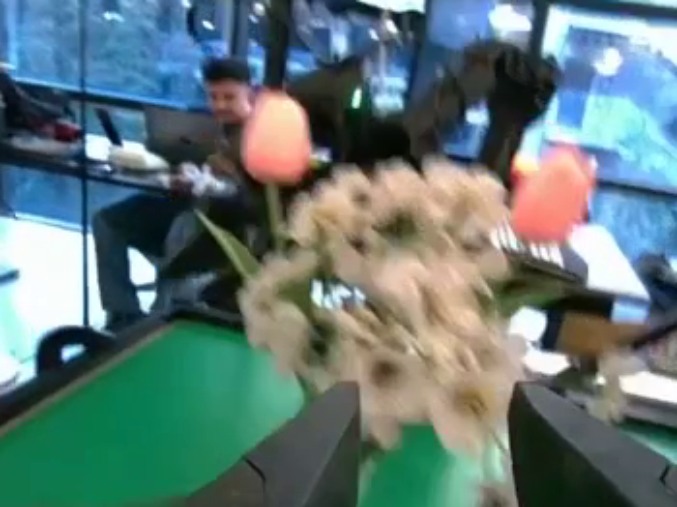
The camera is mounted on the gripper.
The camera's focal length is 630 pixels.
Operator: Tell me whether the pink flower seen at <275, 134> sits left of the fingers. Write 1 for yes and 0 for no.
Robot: 1
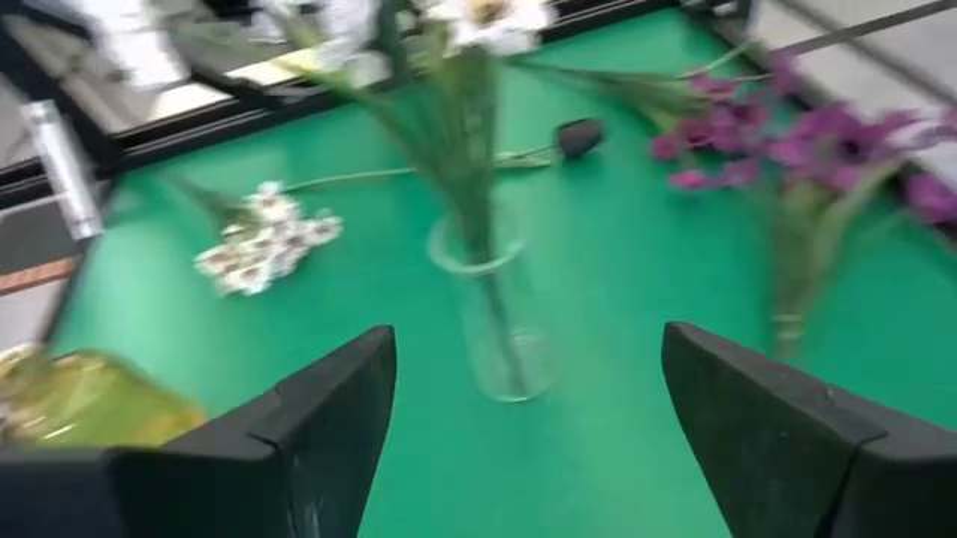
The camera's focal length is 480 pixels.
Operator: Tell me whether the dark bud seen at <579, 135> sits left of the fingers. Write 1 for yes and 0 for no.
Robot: 0
